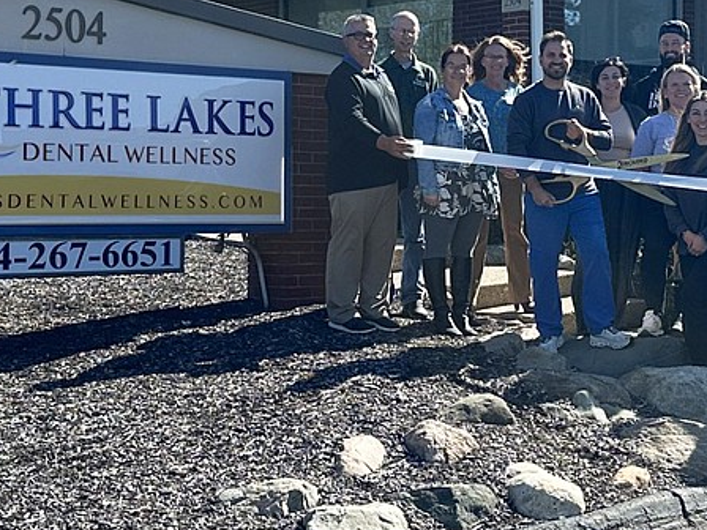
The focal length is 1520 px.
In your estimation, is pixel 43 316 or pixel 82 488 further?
pixel 43 316

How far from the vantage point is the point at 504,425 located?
7201 mm

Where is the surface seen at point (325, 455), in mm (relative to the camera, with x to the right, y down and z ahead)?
(-115, 815, 6615)

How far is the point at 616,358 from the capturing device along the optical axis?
27.3 feet

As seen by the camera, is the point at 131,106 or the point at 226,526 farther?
the point at 131,106

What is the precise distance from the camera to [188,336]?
8657 millimetres

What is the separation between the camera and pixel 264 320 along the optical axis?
911 cm

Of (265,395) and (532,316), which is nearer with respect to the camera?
(265,395)

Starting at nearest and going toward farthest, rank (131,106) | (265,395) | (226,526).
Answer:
(226,526)
(265,395)
(131,106)

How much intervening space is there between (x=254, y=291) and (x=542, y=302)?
2107 mm

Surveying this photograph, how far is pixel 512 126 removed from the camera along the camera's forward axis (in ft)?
27.6

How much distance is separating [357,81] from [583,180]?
4.56ft

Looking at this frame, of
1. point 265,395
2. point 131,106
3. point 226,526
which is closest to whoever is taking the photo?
point 226,526

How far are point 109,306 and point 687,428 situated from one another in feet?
13.0

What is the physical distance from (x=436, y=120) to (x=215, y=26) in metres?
1.58

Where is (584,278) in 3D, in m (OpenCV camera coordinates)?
(1.29, 0.08, 8.48)

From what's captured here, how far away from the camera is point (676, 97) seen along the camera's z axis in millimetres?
8618

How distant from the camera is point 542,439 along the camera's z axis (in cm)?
707

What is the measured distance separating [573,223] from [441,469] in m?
2.26

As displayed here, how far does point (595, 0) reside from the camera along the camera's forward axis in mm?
16166

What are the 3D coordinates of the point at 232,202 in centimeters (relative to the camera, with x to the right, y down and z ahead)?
(-72, -38, 925)

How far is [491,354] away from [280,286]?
1785mm

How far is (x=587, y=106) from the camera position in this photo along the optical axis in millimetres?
8620
